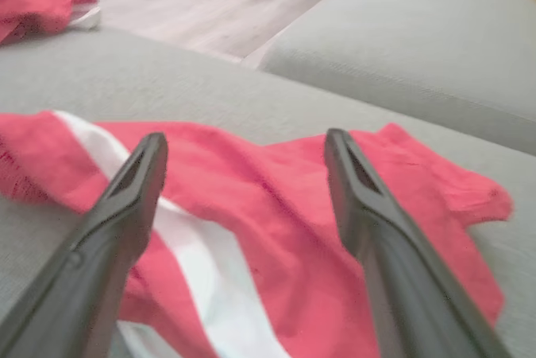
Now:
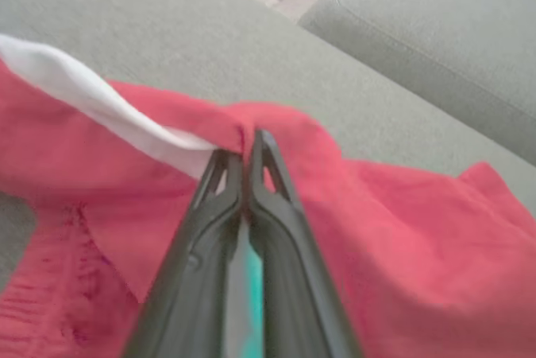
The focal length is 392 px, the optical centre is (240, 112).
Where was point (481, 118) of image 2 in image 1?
[423, 111]
